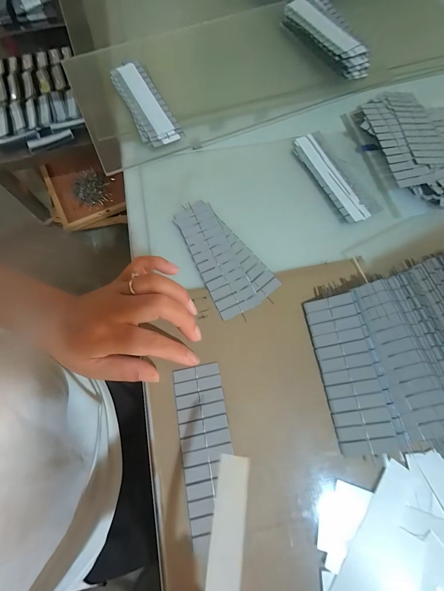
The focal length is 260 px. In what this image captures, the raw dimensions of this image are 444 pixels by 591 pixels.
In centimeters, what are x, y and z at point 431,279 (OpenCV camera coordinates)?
(17.6, -1.3, 21.4)

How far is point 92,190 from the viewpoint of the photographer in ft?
3.23

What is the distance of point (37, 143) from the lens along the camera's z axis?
783 mm

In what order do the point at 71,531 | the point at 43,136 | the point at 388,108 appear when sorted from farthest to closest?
the point at 43,136
the point at 388,108
the point at 71,531

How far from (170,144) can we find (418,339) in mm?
313

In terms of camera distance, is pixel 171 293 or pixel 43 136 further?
pixel 43 136

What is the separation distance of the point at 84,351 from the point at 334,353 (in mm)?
206

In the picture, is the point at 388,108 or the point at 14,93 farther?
the point at 14,93

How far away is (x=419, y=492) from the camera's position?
195 mm

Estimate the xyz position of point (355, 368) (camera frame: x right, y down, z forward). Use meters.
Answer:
(0.112, 0.061, 0.214)

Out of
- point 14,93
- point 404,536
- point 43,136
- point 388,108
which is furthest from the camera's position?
point 14,93

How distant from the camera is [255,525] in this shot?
19.3 cm

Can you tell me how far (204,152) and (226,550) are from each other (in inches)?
13.76

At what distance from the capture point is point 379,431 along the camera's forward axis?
0.20m

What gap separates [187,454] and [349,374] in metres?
0.15

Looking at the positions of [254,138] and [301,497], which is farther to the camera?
[254,138]

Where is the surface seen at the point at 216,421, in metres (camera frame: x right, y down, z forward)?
(-0.005, 0.103, 0.209)

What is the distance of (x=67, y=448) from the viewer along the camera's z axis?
0.861ft

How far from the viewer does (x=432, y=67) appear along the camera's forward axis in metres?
0.36

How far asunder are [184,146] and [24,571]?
39.6 cm

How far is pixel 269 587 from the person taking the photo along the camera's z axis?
17.9 centimetres

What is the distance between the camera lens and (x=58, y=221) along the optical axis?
3.307 feet

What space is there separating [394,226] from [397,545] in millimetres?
280
